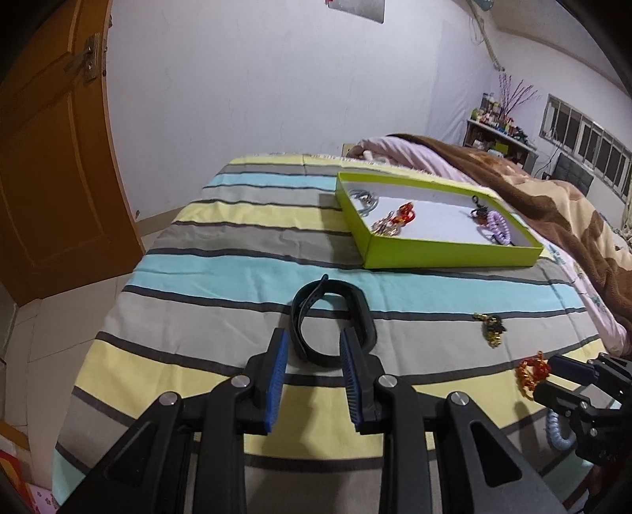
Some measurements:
Query: Find the depth of the spot at pixel (324, 62).
Result: 94.1 cm
Query: closer one? the spot at pixel (474, 360) / the spot at pixel (476, 125)
Result: the spot at pixel (474, 360)
Query: Work out how far the spot at pixel (173, 189) is from the camera's viewpoint.
Result: 105.6 cm
Query: Give me the range from the camera to the spot at pixel (181, 161).
Result: 98.4 cm
Query: How far does the spot at pixel (215, 303) lie from the point of view of this shot?
Result: 17.0 cm
